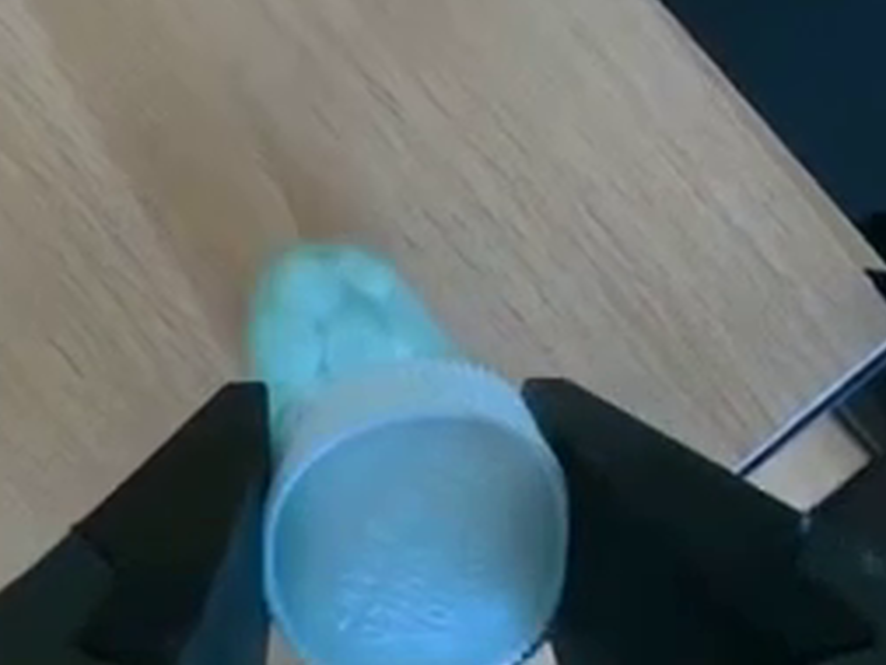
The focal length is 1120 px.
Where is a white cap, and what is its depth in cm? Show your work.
Position in the image: (411, 547)
Opposite edges: (267, 532), (565, 532)
Span in the image = 565 - 267 = 298 px
True span: about 2.3 cm
Depth = focal length * true span / span in the image = 1120 * 2.3 / 298 = 8.6 cm
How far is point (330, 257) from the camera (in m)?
0.140
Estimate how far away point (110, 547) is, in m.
0.072
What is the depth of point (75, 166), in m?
0.142
